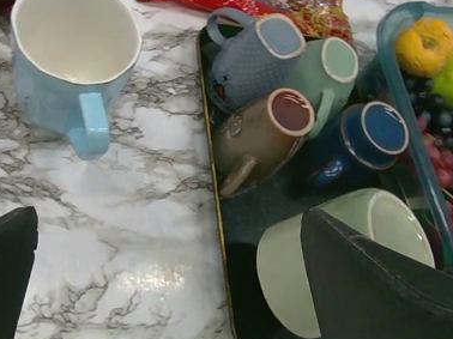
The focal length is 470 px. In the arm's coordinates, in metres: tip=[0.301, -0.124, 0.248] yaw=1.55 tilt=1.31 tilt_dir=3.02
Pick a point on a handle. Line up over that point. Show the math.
Handle: pixel (90, 138)
Going straight down, the gripper lands at: (70, 306)
Offset right in the picture ≈ -0.009 m, ignoring height (the point only appears right of the landing spot because of the viewpoint)
Offset up in the picture ≈ 0.091 m
Picture right, in the arm's axes = (cos(yaw), sin(yaw)) = (cos(1.55), sin(1.55)) = (0.021, 1.000)
Picture up, in the arm's axes = (-sin(yaw), cos(yaw)) = (-1.000, 0.021)
Move = offset right * picture right + offset up * picture up = -0.009 * (0.021, 1.000) + 0.091 * (-1.000, 0.021) = (-0.091, -0.007) m
New position = tip + move = (0.301, -0.124) + (-0.091, -0.007) = (0.210, -0.131) m
Length of the move = sqrt((-0.091)^2 + (-0.007)^2) = 0.091 m
Lined up already (within 0.02 m)? 0.091 >= 0.02, so no
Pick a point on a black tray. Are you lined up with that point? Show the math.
Black tray: pixel (278, 198)
Going straight down, the gripper lands at: (70, 306)
Offset right in the picture ≈ 0.182 m
Offset up in the picture ≈ 0.104 m
Picture right, in the arm's axes = (cos(yaw), sin(yaw)) = (cos(1.55), sin(1.55)) = (0.021, 1.000)
Picture up, in the arm's axes = (-sin(yaw), cos(yaw)) = (-1.000, 0.021)
Move = offset right * picture right + offset up * picture up = 0.182 * (0.021, 1.000) + 0.104 * (-1.000, 0.021) = (-0.100, 0.184) m
New position = tip + move = (0.301, -0.124) + (-0.100, 0.184) = (0.201, 0.060) m
Length of the move = sqrt((-0.100)^2 + 0.184^2) = 0.209 m
Lined up (within 0.02 m)? 0.209 >= 0.02, so no
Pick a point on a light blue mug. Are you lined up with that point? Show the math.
Light blue mug: pixel (77, 41)
Going straight down, the gripper lands at: (70, 306)
Offset right in the picture ≈ -0.023 m
Offset up in the picture ≈ 0.171 m
Picture right, in the arm's axes = (cos(yaw), sin(yaw)) = (cos(1.55), sin(1.55)) = (0.021, 1.000)
Picture up, in the arm's axes = (-sin(yaw), cos(yaw)) = (-1.000, 0.021)
Move = offset right * picture right + offset up * picture up = -0.023 * (0.021, 1.000) + 0.171 * (-1.000, 0.021) = (-0.171, -0.019) m
New position = tip + move = (0.301, -0.124) + (-0.171, -0.019) = (0.130, -0.143) m
Length of the move = sqrt((-0.171)^2 + (-0.019)^2) = 0.172 m
Lined up (within 0.02 m)? 0.172 >= 0.02, so no
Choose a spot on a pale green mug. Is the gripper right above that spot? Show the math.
Pale green mug: pixel (324, 74)
Going straight down, the gripper lands at: (70, 306)
Offset right in the picture ≈ 0.202 m
Offset up in the picture ≈ 0.205 m
Picture right, in the arm's axes = (cos(yaw), sin(yaw)) = (cos(1.55), sin(1.55)) = (0.021, 1.000)
Picture up, in the arm's axes = (-sin(yaw), cos(yaw)) = (-1.000, 0.021)
Move = offset right * picture right + offset up * picture up = 0.202 * (0.021, 1.000) + 0.205 * (-1.000, 0.021) = (-0.201, 0.206) m
New position = tip + move = (0.301, -0.124) + (-0.201, 0.206) = (0.100, 0.082) m
Length of the move = sqrt((-0.201)^2 + 0.206^2) = 0.288 m
Lined up (within 0.02 m)? 0.288 >= 0.02, so no
